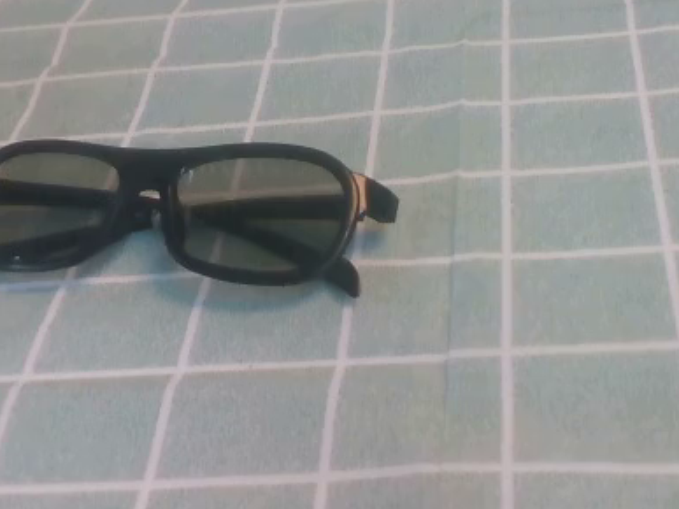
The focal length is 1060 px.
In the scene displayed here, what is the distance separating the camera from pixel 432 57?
455mm

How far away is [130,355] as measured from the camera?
35.2cm

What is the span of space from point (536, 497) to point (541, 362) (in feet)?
0.16

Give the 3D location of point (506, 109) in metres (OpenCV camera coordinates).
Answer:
(0.066, -0.057, 0.416)

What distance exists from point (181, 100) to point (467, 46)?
0.412ft

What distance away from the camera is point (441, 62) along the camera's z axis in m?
0.45

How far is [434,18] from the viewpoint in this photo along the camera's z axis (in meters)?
0.48

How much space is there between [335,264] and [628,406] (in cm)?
10.8

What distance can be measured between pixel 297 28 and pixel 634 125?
0.17m

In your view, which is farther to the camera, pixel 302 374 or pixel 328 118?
pixel 328 118

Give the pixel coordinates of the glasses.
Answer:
(251, 211)

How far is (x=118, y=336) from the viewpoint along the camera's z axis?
0.36 m

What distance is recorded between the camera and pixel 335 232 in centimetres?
35.4

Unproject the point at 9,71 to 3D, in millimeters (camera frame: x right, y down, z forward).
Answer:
(-153, -86, 510)

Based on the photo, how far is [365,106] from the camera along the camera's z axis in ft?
1.43

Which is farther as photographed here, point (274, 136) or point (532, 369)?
point (274, 136)

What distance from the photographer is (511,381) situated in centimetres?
31.3
